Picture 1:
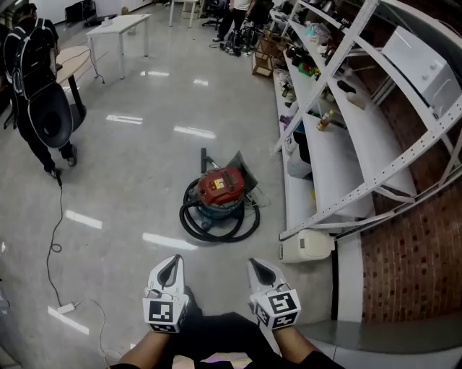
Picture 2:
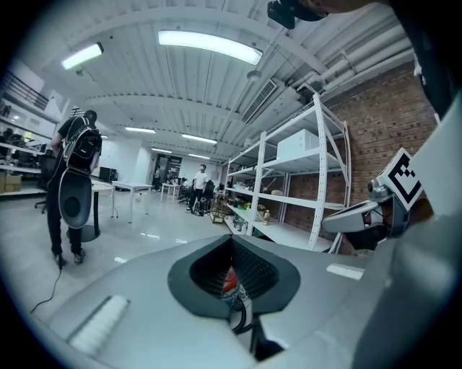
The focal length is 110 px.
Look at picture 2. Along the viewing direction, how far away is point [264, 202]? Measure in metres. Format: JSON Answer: {"value_m": 2.33}
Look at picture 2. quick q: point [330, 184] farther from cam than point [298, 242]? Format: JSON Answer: {"value": true}
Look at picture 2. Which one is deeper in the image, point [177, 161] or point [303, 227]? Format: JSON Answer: {"value": "point [177, 161]"}
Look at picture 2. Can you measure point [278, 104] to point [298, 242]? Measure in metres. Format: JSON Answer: {"value_m": 2.06}
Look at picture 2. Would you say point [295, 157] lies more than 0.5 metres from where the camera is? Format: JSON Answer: {"value": true}
